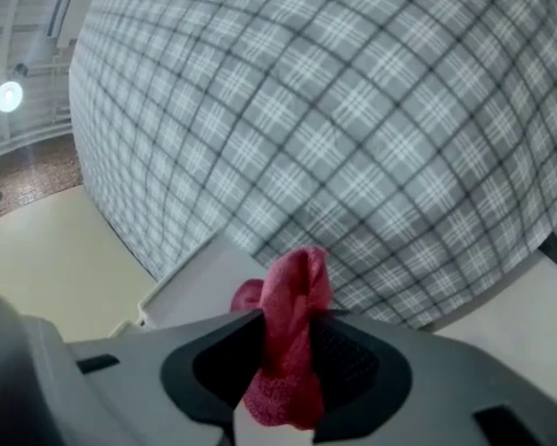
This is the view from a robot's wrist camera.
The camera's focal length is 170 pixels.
Find the depth of the point at column 168, row 147. Reply in plain English.

The point at column 168, row 147 lies at roughly 30.7 centimeters from the camera.

Compared with the point at column 424, row 310, is the point at column 210, row 76 farther from the camera? Write 1 for yes and 0 for no.

0

Find the distance between the point at column 431, row 321 and the camera. Reply in plain English.

The camera is separated from the point at column 431, row 321 by 26.6 centimeters.

From where this photo was taken, how far away is the point at column 318, row 161? Reply in plain English.

The scene depth at the point at column 318, row 161 is 22.9 centimeters.

Can you tell if the point at column 194, row 293 is closer to the camera than the point at column 440, row 283? Write 1 for yes and 0 for no.

1

